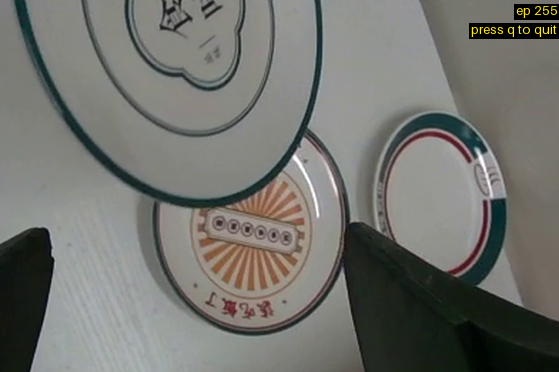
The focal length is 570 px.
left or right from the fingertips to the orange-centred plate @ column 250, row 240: right
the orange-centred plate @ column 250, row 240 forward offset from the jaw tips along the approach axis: 164 mm
